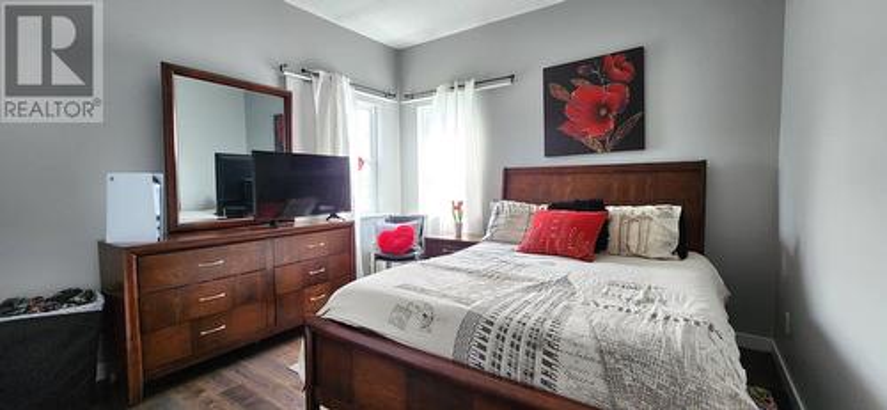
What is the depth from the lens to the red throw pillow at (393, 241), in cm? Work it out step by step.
Opposite edges: (376, 239), (416, 239)
Real span parallel to the image plane ~ 35.5 cm
Apparent span = 416 - 376 = 40 px
Focal length ~ 370 px
Depth = focal length * real span / apparent span = 370 * 35.5 / 40 = 328.4 cm
